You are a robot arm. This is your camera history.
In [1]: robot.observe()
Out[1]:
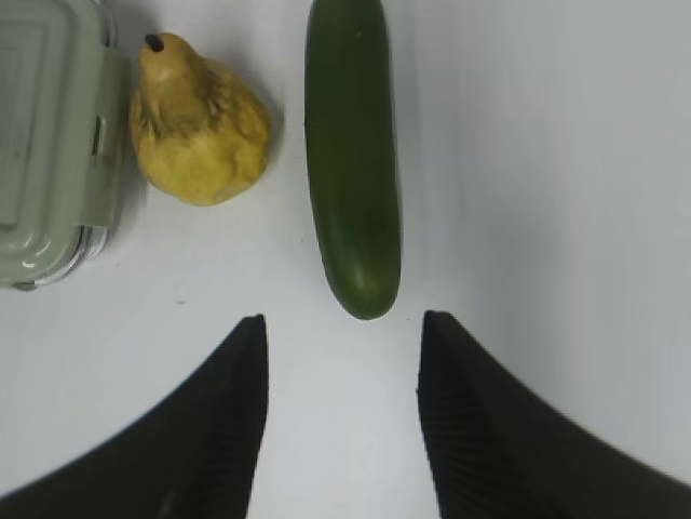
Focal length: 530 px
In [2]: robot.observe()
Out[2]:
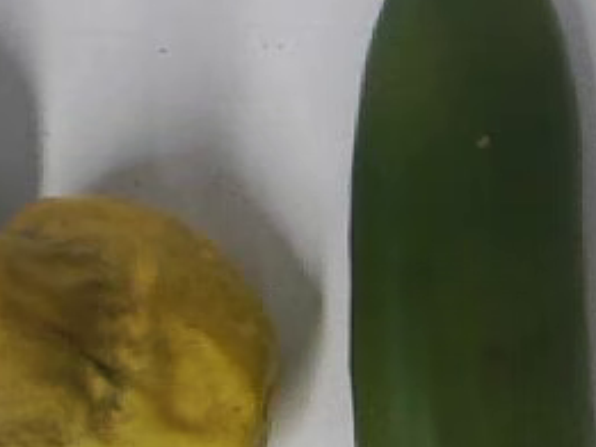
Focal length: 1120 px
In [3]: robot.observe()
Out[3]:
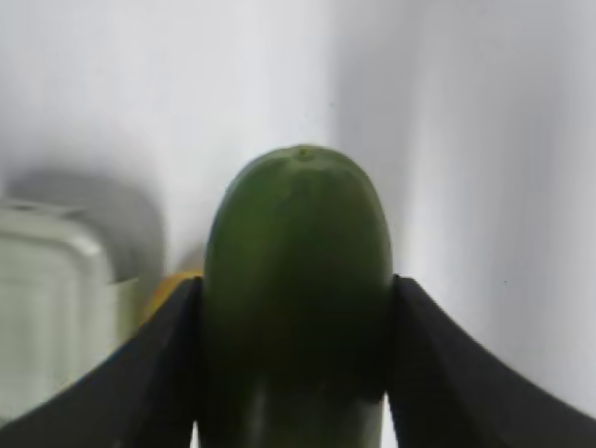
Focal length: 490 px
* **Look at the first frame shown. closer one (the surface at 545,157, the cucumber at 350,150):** cucumber at 350,150
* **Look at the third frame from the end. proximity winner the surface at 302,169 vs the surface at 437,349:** surface at 437,349
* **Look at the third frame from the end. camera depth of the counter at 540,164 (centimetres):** 29.6
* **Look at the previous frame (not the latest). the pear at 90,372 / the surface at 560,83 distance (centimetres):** 10.2
